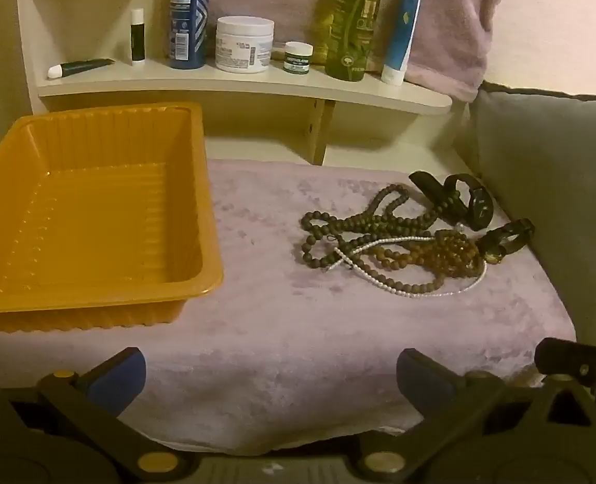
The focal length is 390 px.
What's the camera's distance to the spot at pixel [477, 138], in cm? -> 48.4
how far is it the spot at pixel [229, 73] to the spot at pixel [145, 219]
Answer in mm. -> 181
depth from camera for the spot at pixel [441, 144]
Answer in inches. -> 21.7
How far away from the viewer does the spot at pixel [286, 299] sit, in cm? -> 29.1
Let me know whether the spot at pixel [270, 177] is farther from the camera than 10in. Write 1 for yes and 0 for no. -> 1
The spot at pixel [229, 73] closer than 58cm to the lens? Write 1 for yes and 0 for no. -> 1
